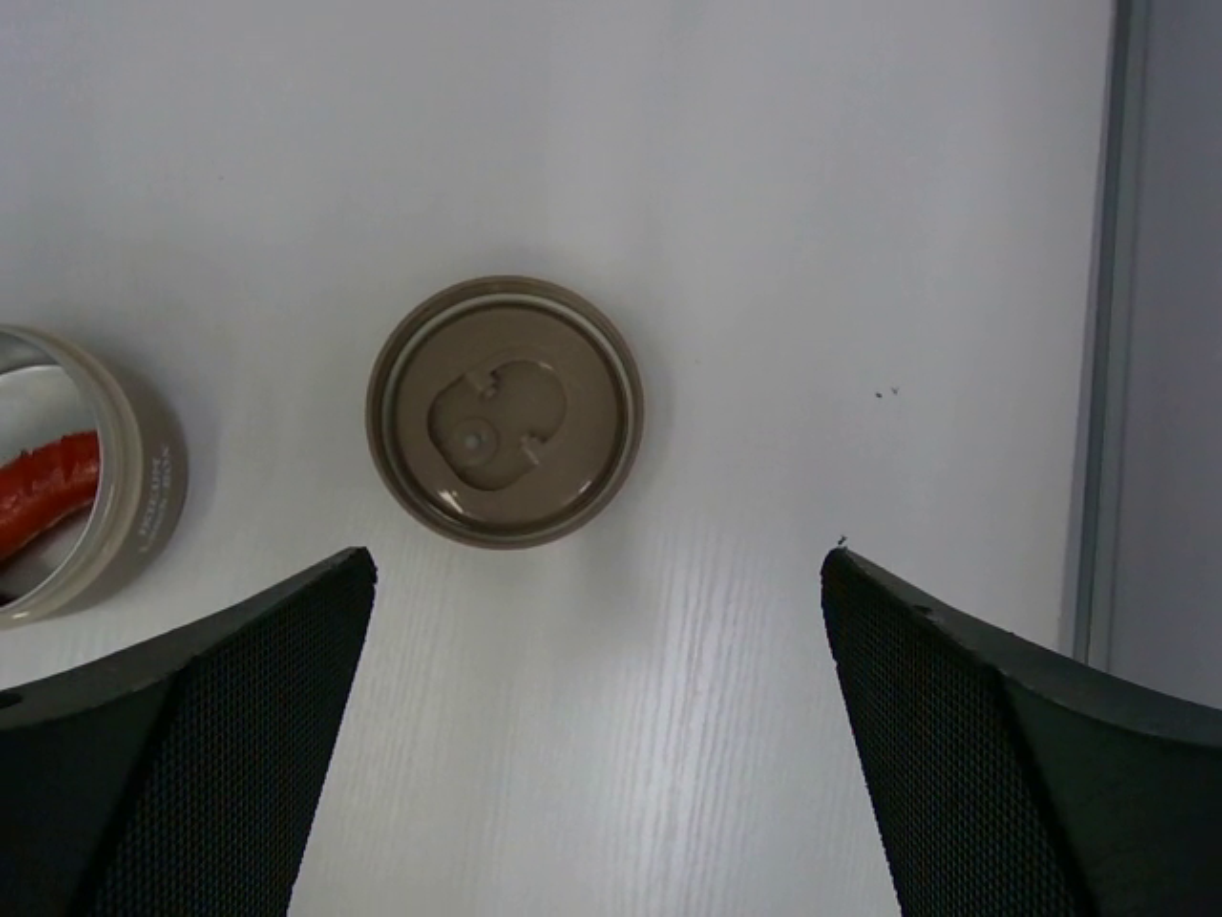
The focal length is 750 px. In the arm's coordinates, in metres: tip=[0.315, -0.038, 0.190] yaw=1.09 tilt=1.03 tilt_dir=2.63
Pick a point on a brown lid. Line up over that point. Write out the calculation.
Brown lid: at (503, 415)
Going straight down, the gripper lands at: (577, 574)
Gap right in the picture ≈ -0.034 m
Gap up in the picture ≈ 0.069 m
Picture right, in the arm's axes = (cos(yaw), sin(yaw)) = (cos(1.09), sin(1.09)) = (0.462, 0.887)
Picture up, in the arm's axes = (-sin(yaw), cos(yaw)) = (-0.887, 0.462)
Move = gap right × picture right + gap up × picture up = -0.034 × (0.462, 0.887) + 0.069 × (-0.887, 0.462) = (-0.077, 0.002) m
New position = tip + move = (0.315, -0.038) + (-0.077, 0.002) = (0.238, -0.036) m
Length of the move = √((-0.077)² + 0.002²) = 0.077 m
Lined up before the move (within 0.02 m)? 0.077 ≥ 0.02, so no
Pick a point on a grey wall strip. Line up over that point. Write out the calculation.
Grey wall strip: at (1127, 85)
Going straight down, the gripper lands at: (577, 574)
Gap right in the picture ≈ 0.268 m
Gap up in the picture ≈ 0.239 m
Picture right, in the arm's axes = (cos(yaw), sin(yaw)) = (cos(1.09), sin(1.09)) = (0.462, 0.887)
Picture up, in the arm's axes = (-sin(yaw), cos(yaw)) = (-0.887, 0.462)
Move = gap right × picture right + gap up × picture up = 0.268 × (0.462, 0.887) + 0.239 × (-0.887, 0.462) = (-0.088, 0.348) m
New position = tip + move = (0.315, -0.038) + (-0.088, 0.348) = (0.227, 0.310) m
Length of the move = √((-0.088)² + 0.348²) = 0.359 m
Lined up before the move (within 0.02 m)? 0.359 ≥ 0.02, so no
